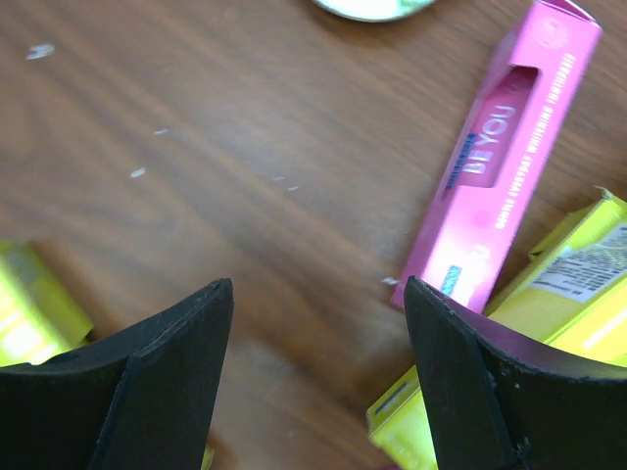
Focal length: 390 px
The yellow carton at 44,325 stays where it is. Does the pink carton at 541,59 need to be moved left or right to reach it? left
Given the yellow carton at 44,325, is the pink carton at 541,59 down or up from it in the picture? up
